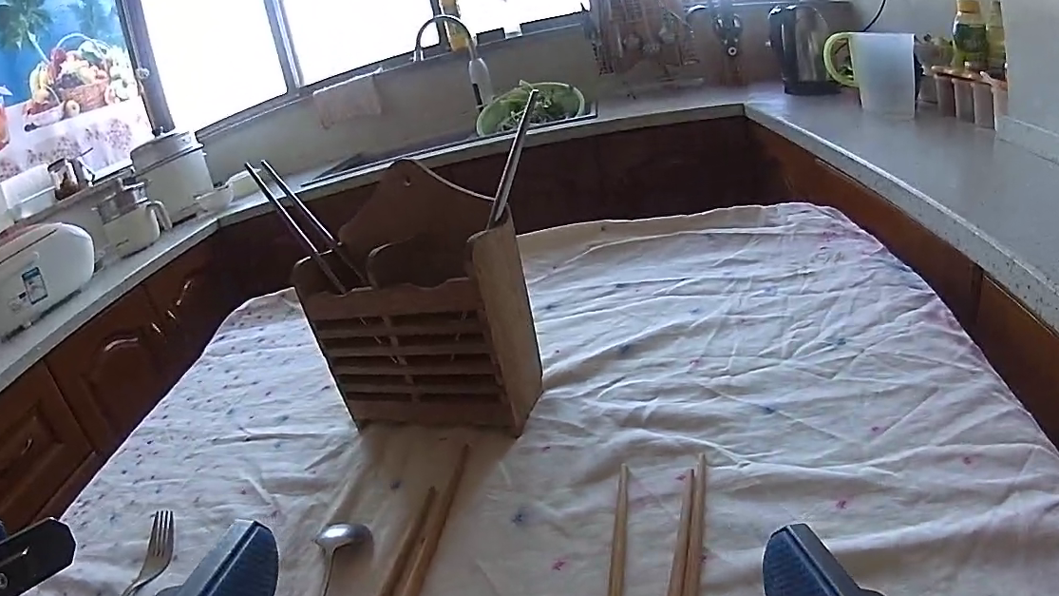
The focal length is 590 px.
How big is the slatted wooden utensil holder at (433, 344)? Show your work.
Physical size ~ 18.9 cm
Edge pixels: (386, 171), (438, 425)
Size in pixels = sqrt((438 - 386)**2 + (425 - 171)**2) = 259 px
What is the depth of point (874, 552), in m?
0.235
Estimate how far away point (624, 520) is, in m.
0.307
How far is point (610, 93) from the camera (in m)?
1.616
